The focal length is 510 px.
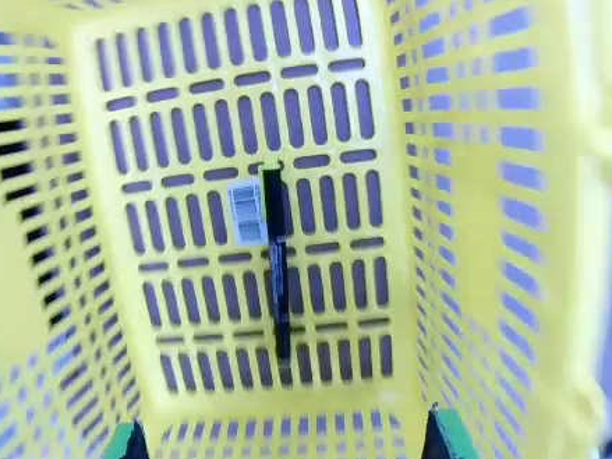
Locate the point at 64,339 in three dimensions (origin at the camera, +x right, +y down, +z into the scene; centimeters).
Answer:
(-13.3, 6.0, 25.2)

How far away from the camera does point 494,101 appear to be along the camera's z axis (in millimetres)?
162

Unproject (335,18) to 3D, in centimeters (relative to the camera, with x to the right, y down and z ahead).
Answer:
(1.8, -12.3, 27.7)

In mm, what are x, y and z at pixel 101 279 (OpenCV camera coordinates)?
(-128, 30, 296)

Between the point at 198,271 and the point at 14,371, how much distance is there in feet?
0.446

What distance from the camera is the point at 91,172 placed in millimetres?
296

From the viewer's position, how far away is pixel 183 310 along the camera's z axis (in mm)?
324

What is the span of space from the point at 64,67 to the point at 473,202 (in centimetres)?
24.0

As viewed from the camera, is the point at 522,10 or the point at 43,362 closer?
the point at 522,10

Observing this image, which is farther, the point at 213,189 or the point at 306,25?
the point at 213,189

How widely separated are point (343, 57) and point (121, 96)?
136 mm

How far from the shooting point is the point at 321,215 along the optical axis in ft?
0.996

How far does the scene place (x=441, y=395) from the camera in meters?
0.272

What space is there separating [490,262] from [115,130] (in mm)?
232

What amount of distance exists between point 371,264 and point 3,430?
22.9cm

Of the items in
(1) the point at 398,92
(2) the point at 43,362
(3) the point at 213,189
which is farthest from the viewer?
(3) the point at 213,189

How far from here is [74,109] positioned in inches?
11.02

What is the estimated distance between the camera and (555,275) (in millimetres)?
138

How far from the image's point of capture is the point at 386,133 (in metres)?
0.291

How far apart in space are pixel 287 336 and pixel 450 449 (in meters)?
0.211

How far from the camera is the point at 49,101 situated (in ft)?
0.837

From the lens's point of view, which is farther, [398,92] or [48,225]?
[398,92]

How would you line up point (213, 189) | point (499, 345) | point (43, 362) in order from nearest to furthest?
point (499, 345) → point (43, 362) → point (213, 189)
